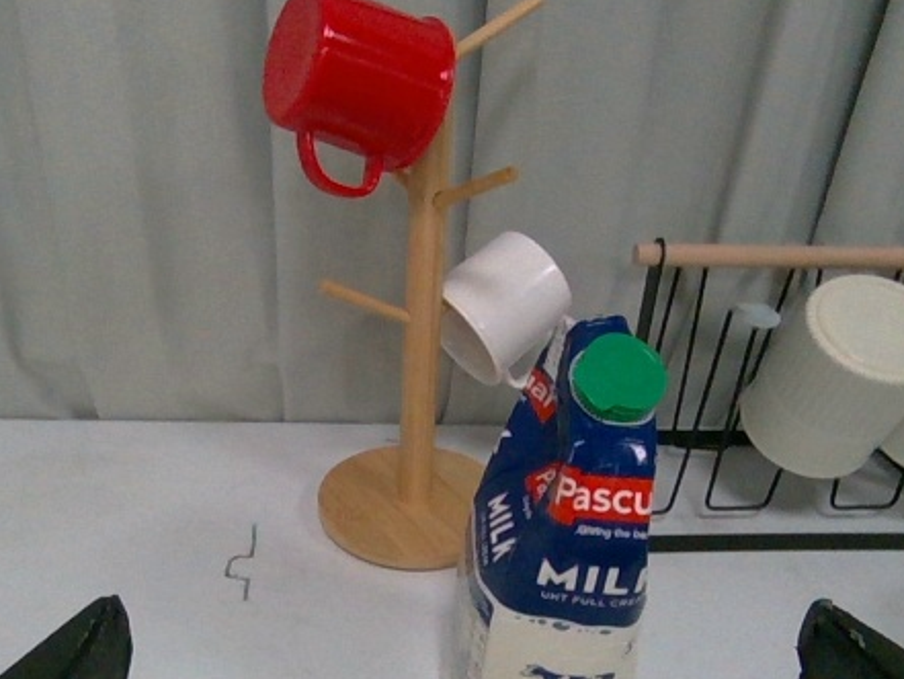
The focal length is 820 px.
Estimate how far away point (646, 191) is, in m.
0.53
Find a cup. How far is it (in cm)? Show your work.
Pixel: (359, 70)
Edge pixels: (320, 187), (381, 4)
Size in the image = √((381 − 320)² + (187 − 4)²) = 193 px
Real size ≈ 8.4 cm
Distance = focal length × real size / size in the image = 820 × 8.4 / 193 = 35.7 cm
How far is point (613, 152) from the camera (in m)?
0.50
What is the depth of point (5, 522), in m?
0.53
